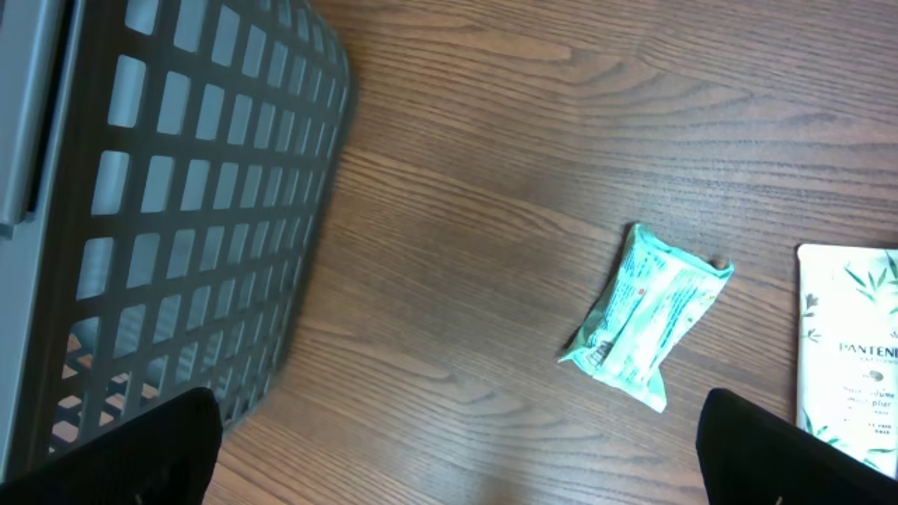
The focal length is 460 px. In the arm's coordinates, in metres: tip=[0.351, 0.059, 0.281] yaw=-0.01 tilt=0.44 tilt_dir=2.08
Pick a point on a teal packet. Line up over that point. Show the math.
Teal packet: pixel (665, 286)
Going straight down, the gripper lands at: (528, 268)
Error right in the image ≈ 0.102 m
Error up in the image ≈ -0.009 m
Image right, in the arm's axes = (cos(yaw), sin(yaw)) = (cos(-0.01), sin(-0.01)) = (1.000, -0.010)
Image up, in the arm's axes = (-sin(yaw), cos(yaw)) = (0.010, 1.000)
Move = error right × image right + error up × image up = 0.102 × (1.000, -0.010) + (-0.009) × (0.010, 1.000) = (0.102, -0.010) m
Goal = tip + move = (0.351, 0.059) + (0.102, -0.010) = (0.453, 0.049) m
Length of the move = √(0.102² + (-0.010)²) = 0.102 m
Lined up already (within 0.02 m)? 0.102 ≥ 0.02, so no
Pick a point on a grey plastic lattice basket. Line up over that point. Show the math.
Grey plastic lattice basket: pixel (198, 124)
Going straight down, the gripper lands at: (528, 268)
Error right in the image ≈ -0.144 m
Error up in the image ≈ 0.084 m
Image right, in the arm's axes = (cos(yaw), sin(yaw)) = (cos(-0.01), sin(-0.01)) = (1.000, -0.010)
Image up, in the arm's axes = (-sin(yaw), cos(yaw)) = (0.010, 1.000)
Move = error right × image right + error up × image up = -0.144 × (1.000, -0.010) + 0.084 × (0.010, 1.000) = (-0.143, 0.085) m
Goal = tip + move = (0.351, 0.059) + (-0.143, 0.085) = (0.208, 0.144) m
Length of the move = √((-0.143)² + 0.085²) = 0.166 m
Lined up already (within 0.02 m)? 0.166 ≥ 0.02, so no
